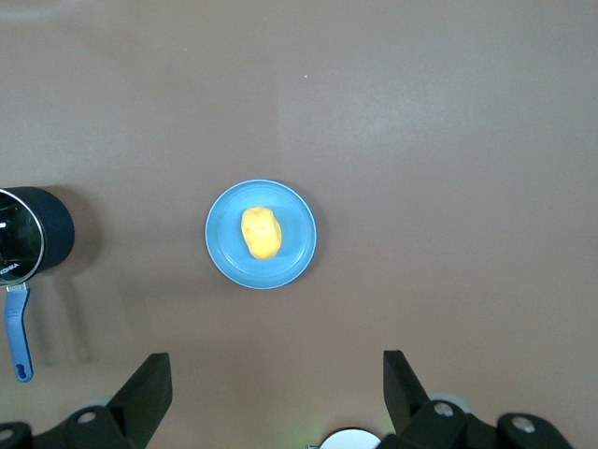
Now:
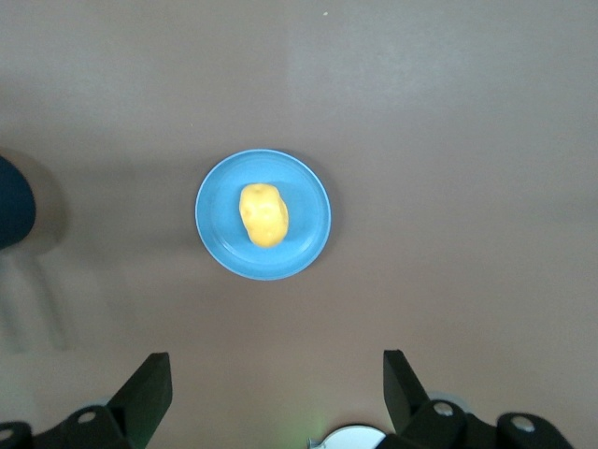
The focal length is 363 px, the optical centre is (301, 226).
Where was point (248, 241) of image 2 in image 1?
[248, 255]
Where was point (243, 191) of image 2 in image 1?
[244, 213]
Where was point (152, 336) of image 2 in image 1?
[166, 346]
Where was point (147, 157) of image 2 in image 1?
[166, 189]
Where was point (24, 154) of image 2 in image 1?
[68, 190]
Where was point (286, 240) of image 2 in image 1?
[281, 254]
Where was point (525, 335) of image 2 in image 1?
[493, 334]
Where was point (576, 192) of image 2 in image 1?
[518, 206]
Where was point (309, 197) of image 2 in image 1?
[298, 218]
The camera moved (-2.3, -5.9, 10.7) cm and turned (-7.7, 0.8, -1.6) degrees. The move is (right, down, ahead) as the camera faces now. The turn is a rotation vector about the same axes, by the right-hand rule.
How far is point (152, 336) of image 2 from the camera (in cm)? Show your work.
Same point in image 1: (166, 346)
Lens distortion: small
With the camera's turn undone = (166, 346) rotated by (7.7, -0.8, 1.6) degrees = (162, 291)
Shift in y = 291 - 336 = -45 px
Pixels from centre = 291 - 226 = 65 px
Depth = (focal length × move down - pixels from centre × move ahead) / shift = (363 × (-5.9) - 65 × 10.7) / (-45) = (-2141.7 - 695.5) / (-45) = -2837.2 / (-45) = 63.0 cm
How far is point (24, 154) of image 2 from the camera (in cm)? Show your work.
Same point in image 1: (68, 190)
Lens distortion: small
With the camera's turn undone = (68, 190) rotated by (7.7, -0.8, 1.6) degrees = (57, 132)
Shift in x = 57 - 24 = 33 px
Pixels from centre = 57 - 301 = -244 px
Depth = (focal length × move right - pixels from centre × move ahead) / shift = (363 × (-2.3) - (-244) × 10.7) / 33 = (-834.9 - (-2610.8)) / 33 = 1775.9 / 33 = 53.8 cm
